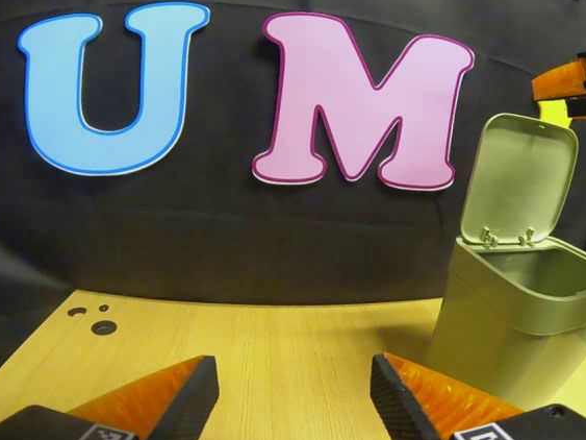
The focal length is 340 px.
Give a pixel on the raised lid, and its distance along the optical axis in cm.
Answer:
(520, 179), 39.1 cm

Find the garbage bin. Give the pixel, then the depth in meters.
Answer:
[523,324], 0.253 meters

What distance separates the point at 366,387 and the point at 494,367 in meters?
0.232

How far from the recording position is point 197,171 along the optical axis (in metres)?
0.494

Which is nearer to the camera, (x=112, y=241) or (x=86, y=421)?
(x=86, y=421)

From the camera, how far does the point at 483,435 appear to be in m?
0.062

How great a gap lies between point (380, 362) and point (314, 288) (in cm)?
52.0

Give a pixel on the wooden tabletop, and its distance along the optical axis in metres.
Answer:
[289,351], 0.545 metres

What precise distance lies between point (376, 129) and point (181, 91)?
1.001ft

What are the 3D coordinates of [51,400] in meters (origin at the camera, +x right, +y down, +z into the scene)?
(-0.362, 0.311, 0.330)

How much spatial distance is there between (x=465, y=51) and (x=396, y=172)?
29.0 cm

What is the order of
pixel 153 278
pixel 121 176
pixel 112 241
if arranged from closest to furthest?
pixel 121 176
pixel 112 241
pixel 153 278

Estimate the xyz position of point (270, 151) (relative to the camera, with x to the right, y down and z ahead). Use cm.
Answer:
(-3.5, -11.7, 49.3)

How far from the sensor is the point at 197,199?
0.518 m

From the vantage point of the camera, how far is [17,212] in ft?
1.500

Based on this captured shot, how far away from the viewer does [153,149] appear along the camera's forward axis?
18.05 inches

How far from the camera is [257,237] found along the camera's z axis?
57.2 centimetres

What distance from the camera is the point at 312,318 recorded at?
653mm

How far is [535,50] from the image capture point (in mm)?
465

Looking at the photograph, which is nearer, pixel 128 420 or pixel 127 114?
pixel 128 420
